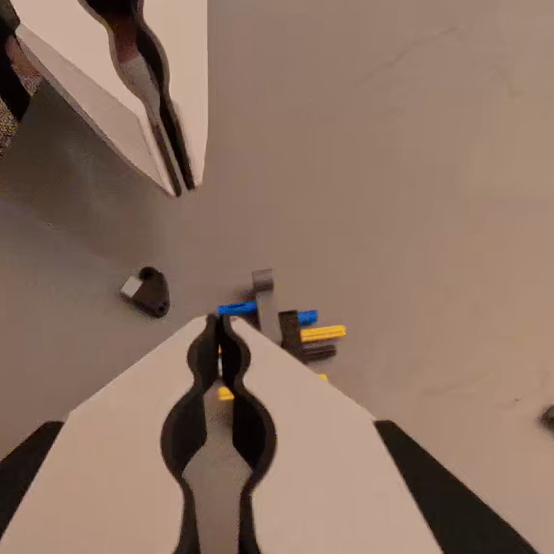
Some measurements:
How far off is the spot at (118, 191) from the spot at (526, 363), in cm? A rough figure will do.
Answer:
19cm
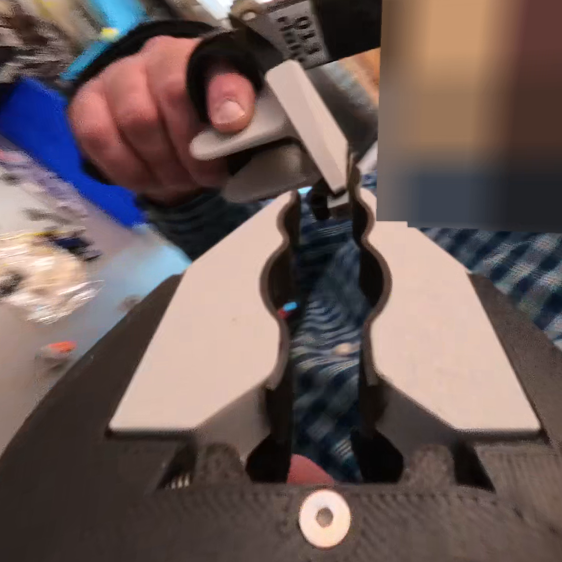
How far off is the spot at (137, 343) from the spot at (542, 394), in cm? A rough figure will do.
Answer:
7cm
